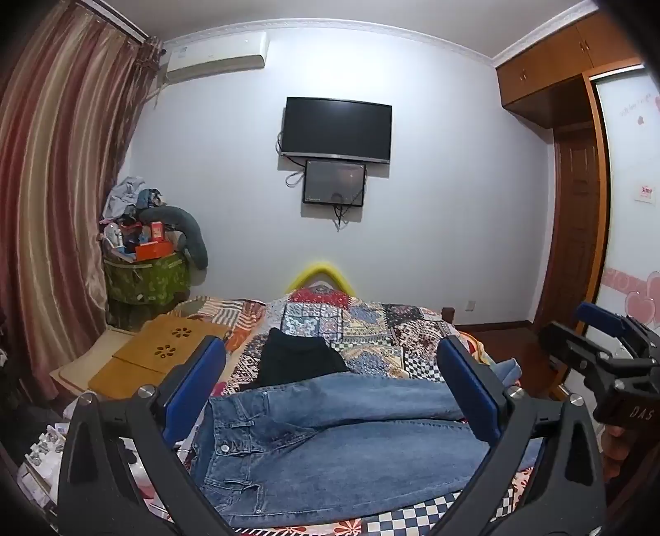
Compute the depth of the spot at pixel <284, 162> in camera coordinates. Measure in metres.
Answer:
Approx. 1.61 metres.
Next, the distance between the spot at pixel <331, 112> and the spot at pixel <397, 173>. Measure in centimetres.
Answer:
Approx. 62 centimetres.
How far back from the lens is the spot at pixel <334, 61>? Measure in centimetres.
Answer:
Approx. 143 centimetres.
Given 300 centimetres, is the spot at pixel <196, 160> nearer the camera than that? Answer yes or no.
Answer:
Yes.
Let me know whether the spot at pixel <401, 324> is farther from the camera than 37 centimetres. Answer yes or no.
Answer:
Yes.
